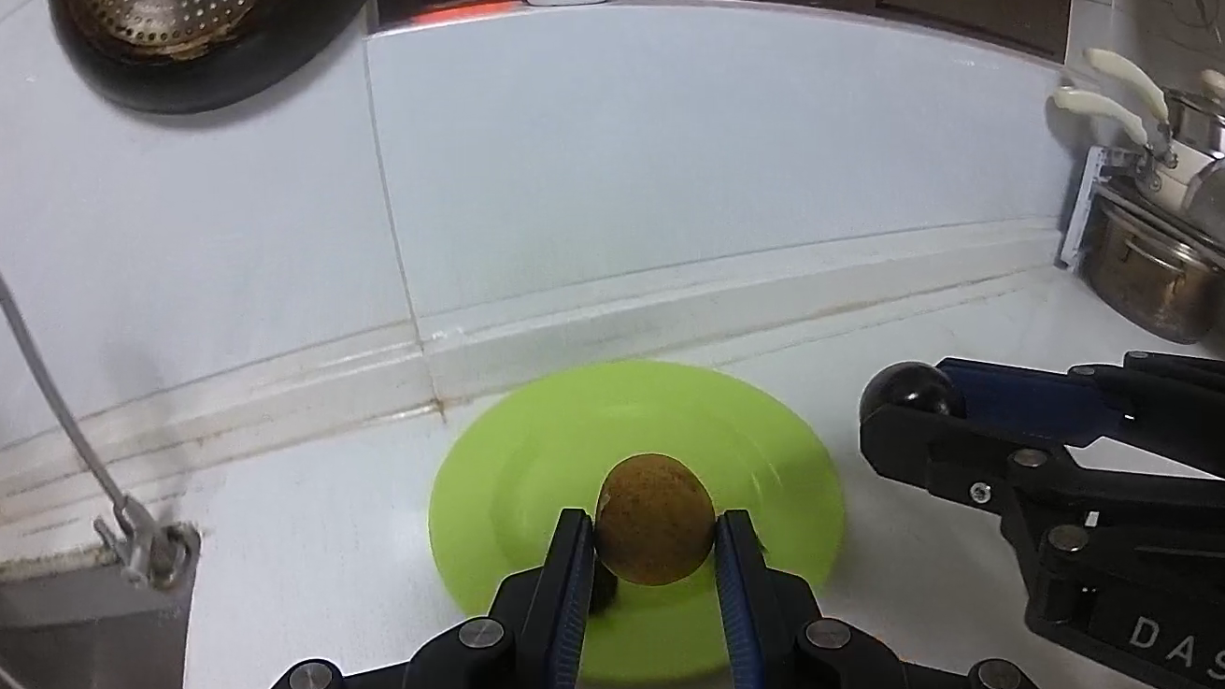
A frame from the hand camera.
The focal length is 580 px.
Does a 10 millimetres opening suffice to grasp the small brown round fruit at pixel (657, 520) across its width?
no
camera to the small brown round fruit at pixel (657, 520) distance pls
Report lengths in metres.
It's roughly 0.116 metres from the lens.
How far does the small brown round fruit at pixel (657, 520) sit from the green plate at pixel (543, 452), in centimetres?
Somewhere around 22.8 centimetres.
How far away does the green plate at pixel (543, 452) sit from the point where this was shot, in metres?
0.333 metres or so.
